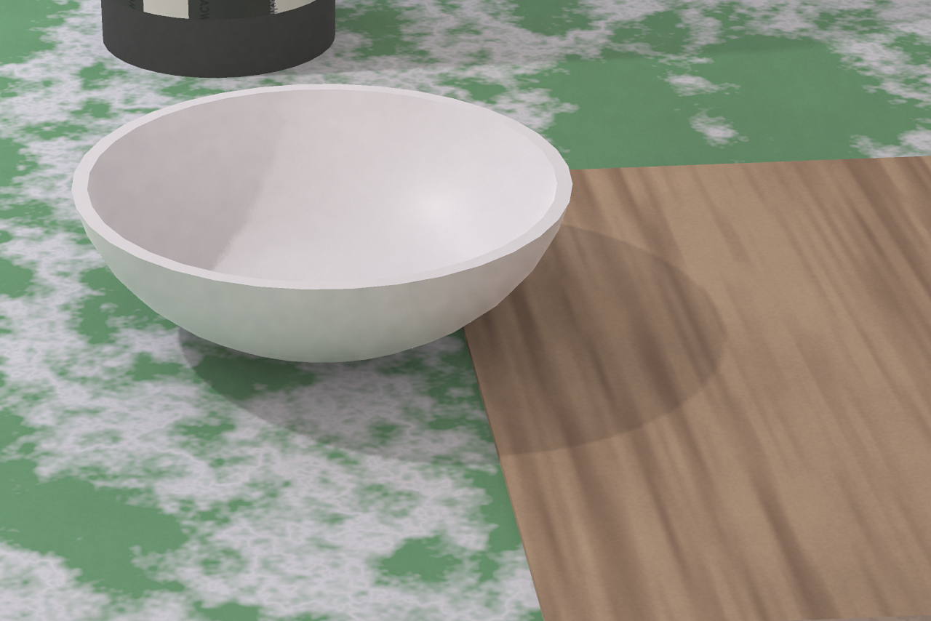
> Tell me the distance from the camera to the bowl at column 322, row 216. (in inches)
22 inches
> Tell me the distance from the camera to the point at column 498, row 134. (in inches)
21 inches
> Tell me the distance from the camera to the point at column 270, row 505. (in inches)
18 inches
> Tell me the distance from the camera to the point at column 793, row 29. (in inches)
26 inches
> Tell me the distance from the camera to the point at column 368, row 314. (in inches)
19 inches
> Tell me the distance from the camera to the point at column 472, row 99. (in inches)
25 inches
